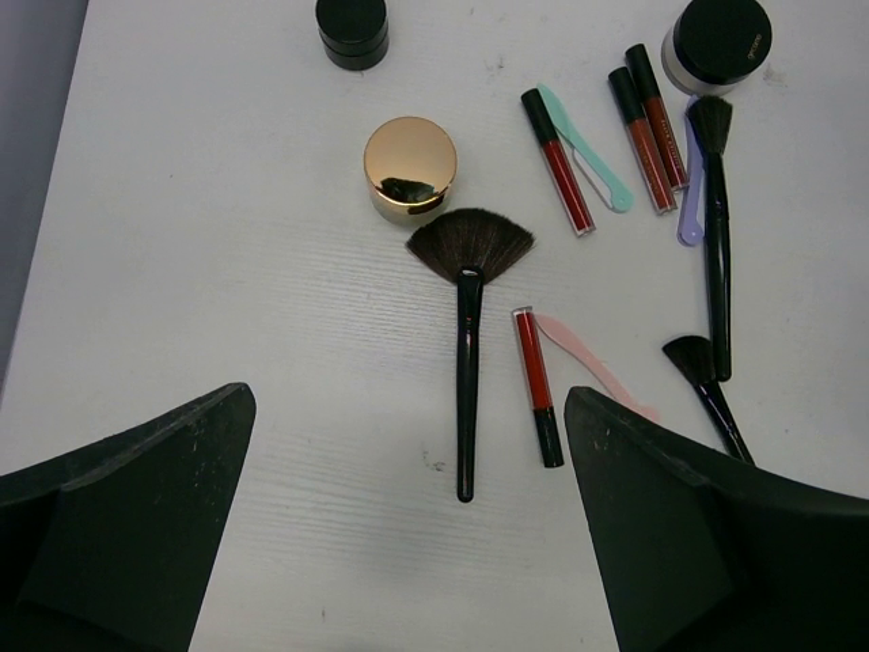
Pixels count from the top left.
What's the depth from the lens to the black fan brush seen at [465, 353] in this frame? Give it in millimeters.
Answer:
336 mm.
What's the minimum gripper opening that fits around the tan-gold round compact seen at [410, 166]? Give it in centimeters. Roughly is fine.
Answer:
5 cm, roughly.
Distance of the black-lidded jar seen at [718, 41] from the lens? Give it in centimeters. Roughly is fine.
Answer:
The camera is 34 cm from the black-lidded jar seen at [718, 41].
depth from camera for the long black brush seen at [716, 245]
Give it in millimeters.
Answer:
The depth is 345 mm.
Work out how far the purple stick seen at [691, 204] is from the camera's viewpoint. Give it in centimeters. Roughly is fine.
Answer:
Looks like 35 cm.
